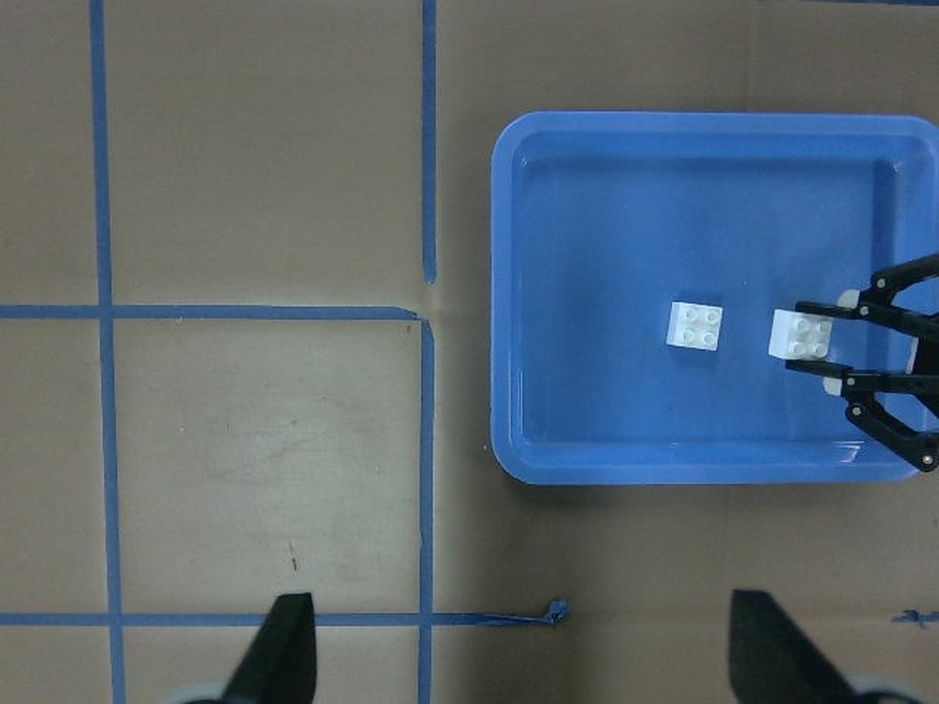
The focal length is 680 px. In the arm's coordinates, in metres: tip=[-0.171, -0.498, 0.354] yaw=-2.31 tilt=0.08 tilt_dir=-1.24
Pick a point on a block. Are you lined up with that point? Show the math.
Block: pixel (693, 323)
Spot straight below the gripper: (475, 410)
Gap right in the picture ~ 0.162 m
Gap up in the picture ~ 0.063 m
Picture right, in the arm's axes = (cos(yaw), sin(yaw)) = (cos(-2.31), sin(-2.31)) = (-0.674, -0.739)
Picture up, in the arm's axes = (-sin(yaw), cos(yaw)) = (0.739, -0.674)
Move = gap right * picture right + gap up * picture up = 0.162 * (-0.674, -0.739) + 0.063 * (0.739, -0.674) = (-0.063, -0.162) m
Target = tip + move = (-0.171, -0.498) + (-0.063, -0.162) = (-0.234, -0.660) m
Distance to move = sqrt((-0.063)**2 + (-0.162)**2) = 0.174 m
Lined up (within 0.02 m)? 0.174 >= 0.02, so no
